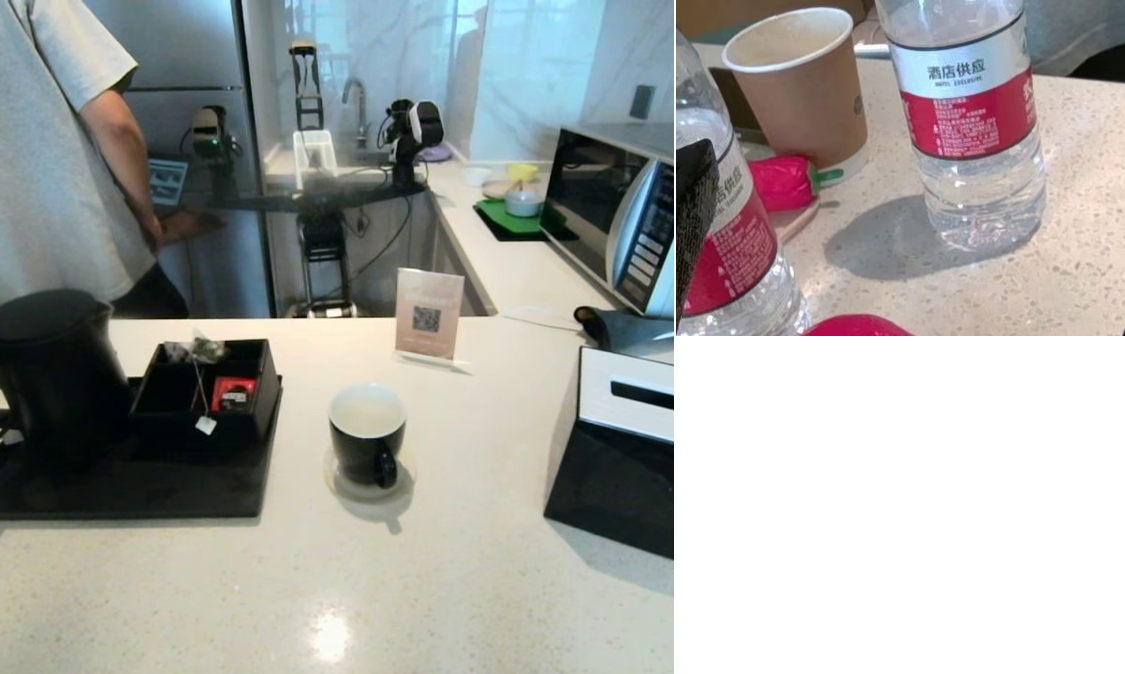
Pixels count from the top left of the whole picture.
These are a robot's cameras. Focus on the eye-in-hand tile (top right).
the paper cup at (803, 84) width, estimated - 67 mm
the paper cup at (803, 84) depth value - 359 mm
